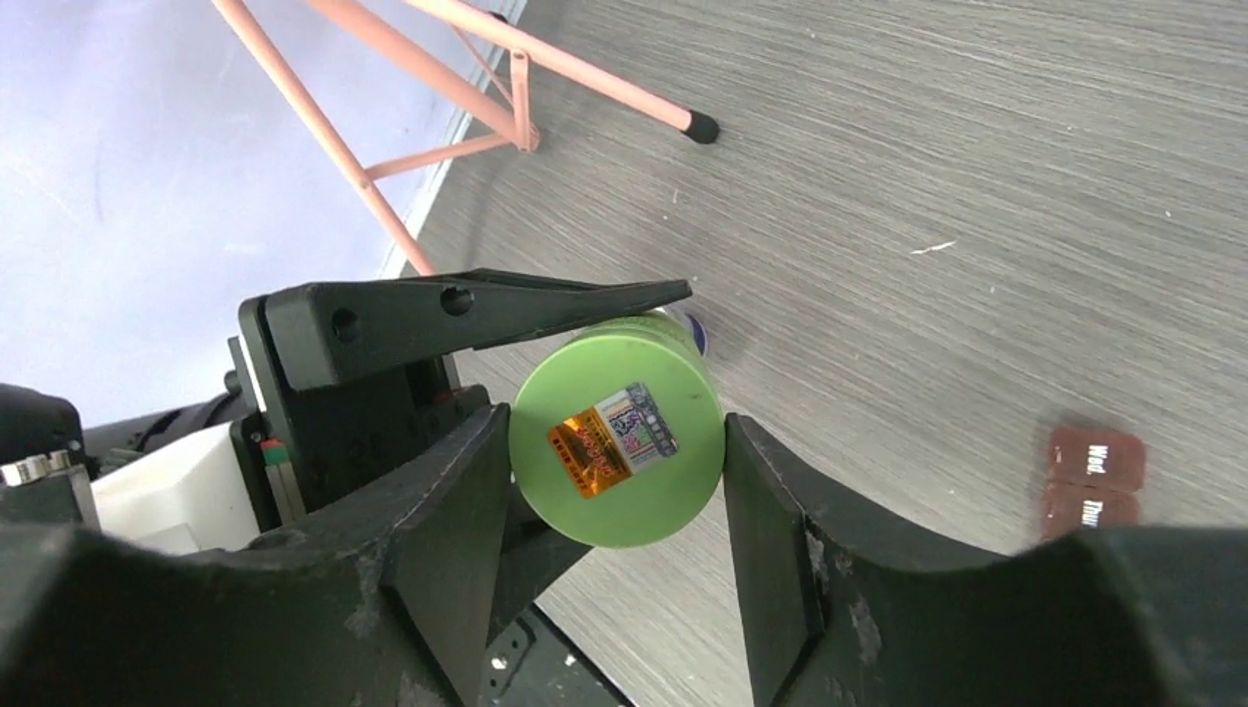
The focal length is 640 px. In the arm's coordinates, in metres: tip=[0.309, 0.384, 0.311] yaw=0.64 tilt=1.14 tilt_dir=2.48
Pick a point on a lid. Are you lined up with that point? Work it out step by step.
Lid: pixel (618, 442)
Spot straight below the gripper: (614, 427)
Gap right in the picture: about 0.006 m
Gap up in the picture: about -0.004 m
Picture right, in the arm's axes = (cos(yaw), sin(yaw)) = (cos(0.64), sin(0.64)) = (0.802, 0.597)
Picture up, in the arm's axes = (-sin(yaw), cos(yaw)) = (-0.597, 0.802)
Move = gap right * picture right + gap up * picture up = 0.006 * (0.802, 0.597) + (-0.004) * (-0.597, 0.802) = (0.007, 0.000) m
New position = tip + move = (0.309, 0.384) + (0.007, 0.000) = (0.316, 0.384) m
Distance to move = sqrt(0.007^2 + 0.000^2) = 0.007 m
Lined up (within 0.02 m)? 0.007 < 0.02, so yes
